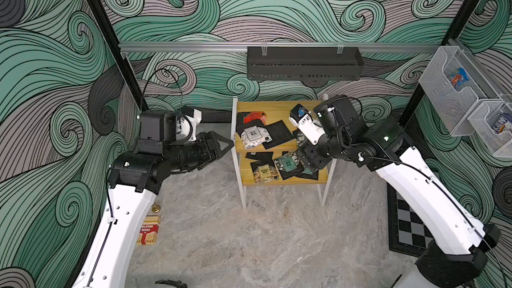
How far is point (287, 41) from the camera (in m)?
0.975
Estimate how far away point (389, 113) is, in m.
1.250
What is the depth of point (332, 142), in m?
0.534
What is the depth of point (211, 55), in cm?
103.0
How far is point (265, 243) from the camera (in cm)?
88.0
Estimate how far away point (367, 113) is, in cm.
125.1
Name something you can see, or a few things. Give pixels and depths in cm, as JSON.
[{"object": "black barcode tea bag", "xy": [263, 160], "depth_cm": 90.1}, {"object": "black wire mesh basket", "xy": [268, 63], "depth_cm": 97.1}]
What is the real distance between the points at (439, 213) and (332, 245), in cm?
51.2
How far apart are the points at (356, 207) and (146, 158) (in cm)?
76.8
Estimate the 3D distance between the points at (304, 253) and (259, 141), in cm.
41.2
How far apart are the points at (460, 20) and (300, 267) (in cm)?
97.1
